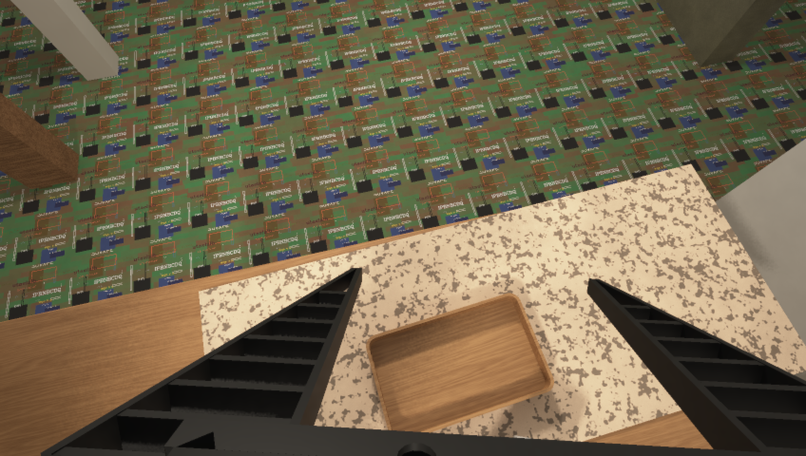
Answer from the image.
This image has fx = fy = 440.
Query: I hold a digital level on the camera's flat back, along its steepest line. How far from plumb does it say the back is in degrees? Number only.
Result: 67
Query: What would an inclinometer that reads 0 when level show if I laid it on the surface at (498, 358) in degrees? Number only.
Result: 0
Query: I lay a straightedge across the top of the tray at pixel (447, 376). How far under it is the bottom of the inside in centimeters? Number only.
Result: 2
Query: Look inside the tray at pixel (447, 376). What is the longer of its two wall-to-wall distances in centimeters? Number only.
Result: 16
